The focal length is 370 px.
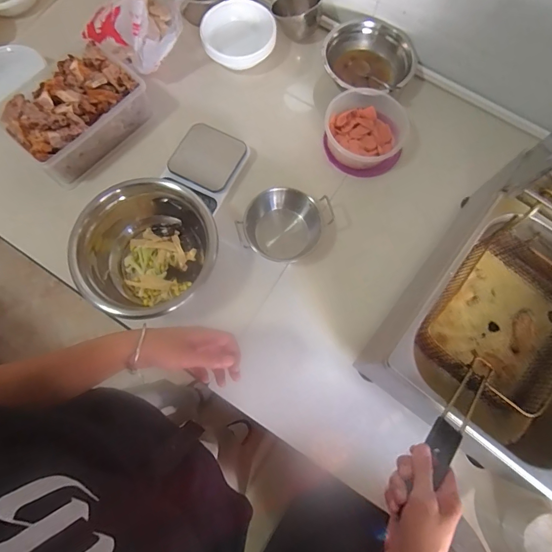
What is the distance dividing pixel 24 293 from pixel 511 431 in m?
1.573

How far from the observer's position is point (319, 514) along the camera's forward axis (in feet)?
1.955

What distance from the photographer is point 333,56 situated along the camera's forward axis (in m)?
0.798

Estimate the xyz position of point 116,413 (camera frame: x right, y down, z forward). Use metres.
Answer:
(-0.187, 0.160, 0.432)

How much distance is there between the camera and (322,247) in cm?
69.6

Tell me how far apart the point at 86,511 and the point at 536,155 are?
0.705 meters

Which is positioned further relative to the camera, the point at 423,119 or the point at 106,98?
the point at 423,119

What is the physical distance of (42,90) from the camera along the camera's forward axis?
0.654 metres

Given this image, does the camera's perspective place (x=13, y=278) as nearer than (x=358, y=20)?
No

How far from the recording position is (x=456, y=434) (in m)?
0.454

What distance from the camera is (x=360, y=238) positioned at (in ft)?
2.330

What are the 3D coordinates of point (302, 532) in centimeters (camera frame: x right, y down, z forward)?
(4.0, 39.1, 58.4)

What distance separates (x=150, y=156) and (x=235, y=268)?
0.307 m

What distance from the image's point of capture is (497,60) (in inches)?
27.56

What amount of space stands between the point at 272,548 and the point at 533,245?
1.954ft

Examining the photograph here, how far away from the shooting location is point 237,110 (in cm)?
78.1

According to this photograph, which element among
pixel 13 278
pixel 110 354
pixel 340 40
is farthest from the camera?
pixel 13 278

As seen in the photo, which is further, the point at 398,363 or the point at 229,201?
the point at 229,201

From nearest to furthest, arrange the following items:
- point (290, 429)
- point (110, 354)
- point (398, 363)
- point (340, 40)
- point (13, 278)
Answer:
point (110, 354) → point (398, 363) → point (290, 429) → point (340, 40) → point (13, 278)

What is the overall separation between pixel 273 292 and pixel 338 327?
13.2 cm

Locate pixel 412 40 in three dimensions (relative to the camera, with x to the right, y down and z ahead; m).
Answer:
(0.276, -0.479, 0.740)

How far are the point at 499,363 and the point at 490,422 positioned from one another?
0.293 feet

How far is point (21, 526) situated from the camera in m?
0.223
